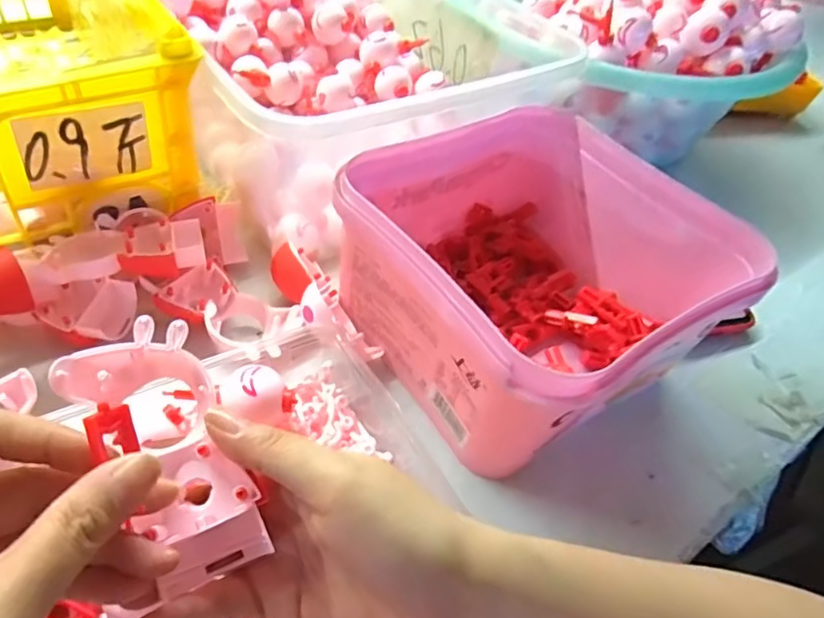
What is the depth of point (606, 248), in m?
0.310
